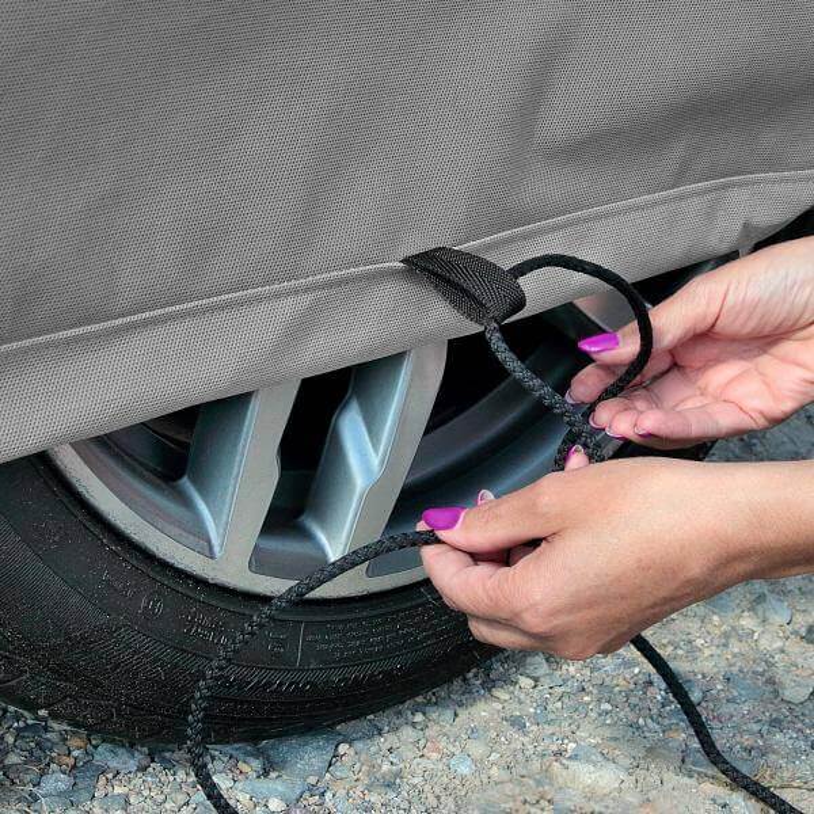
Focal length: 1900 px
Input: would the wheel spoke at (373, 448) be more than 2 centimetres across
(Y/N)
Output: Y
Input: In terms of depth, which comes first from the camera: the black webbing loop at (471, 284) or the small stone at (301, 753)?
Output: black webbing loop
Input: The small stone at (301, 753) length (centimeters)?
Output: 5.0
